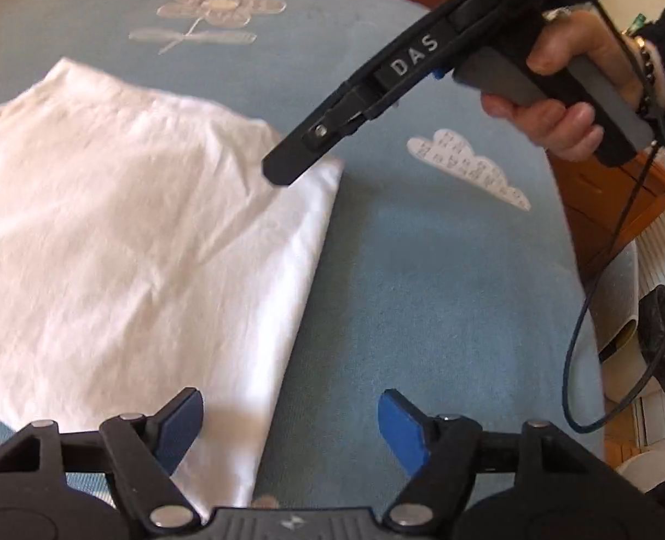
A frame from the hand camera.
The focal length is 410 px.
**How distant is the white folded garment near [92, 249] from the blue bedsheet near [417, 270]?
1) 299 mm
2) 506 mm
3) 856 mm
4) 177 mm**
4)

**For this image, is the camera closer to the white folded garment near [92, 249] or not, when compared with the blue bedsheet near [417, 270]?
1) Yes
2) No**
1)

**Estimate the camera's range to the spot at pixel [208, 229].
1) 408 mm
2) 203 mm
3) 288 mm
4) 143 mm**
2)

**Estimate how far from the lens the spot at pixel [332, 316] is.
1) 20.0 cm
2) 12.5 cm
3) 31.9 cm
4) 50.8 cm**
1)

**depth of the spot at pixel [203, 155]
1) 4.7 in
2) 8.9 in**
2)

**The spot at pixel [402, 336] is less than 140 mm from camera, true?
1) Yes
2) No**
2)

